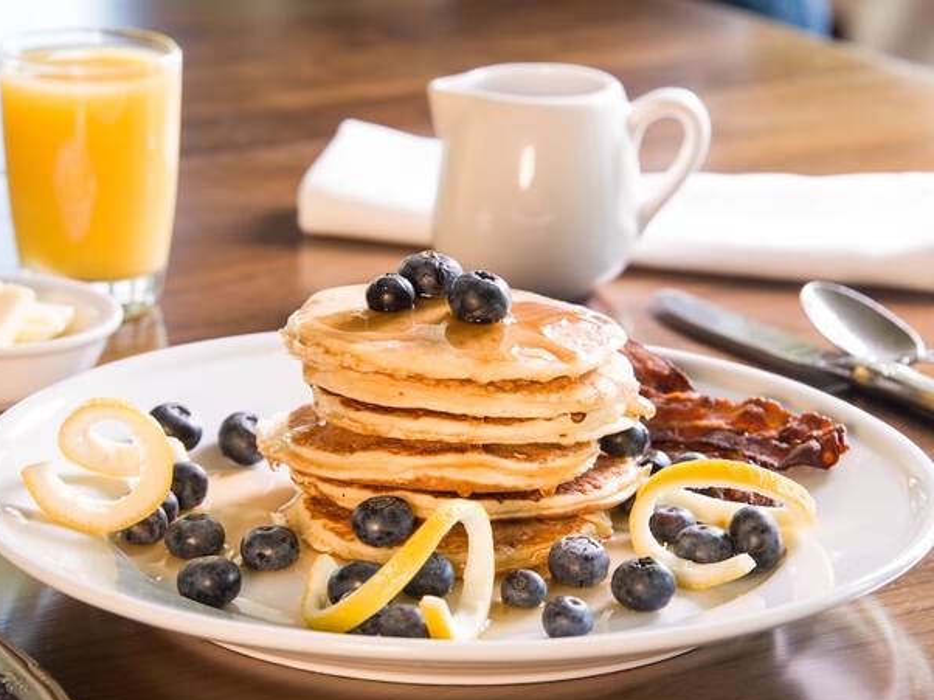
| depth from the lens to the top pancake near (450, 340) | 0.680 m |
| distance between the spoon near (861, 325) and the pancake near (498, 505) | 0.191 m |
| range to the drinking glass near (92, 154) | 0.862 m |
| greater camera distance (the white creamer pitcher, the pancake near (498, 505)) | the white creamer pitcher |
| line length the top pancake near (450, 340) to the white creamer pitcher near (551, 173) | 0.198 m |
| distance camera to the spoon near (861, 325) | 0.818 m |
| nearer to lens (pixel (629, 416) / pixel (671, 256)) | pixel (629, 416) |
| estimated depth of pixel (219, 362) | 0.784 m |
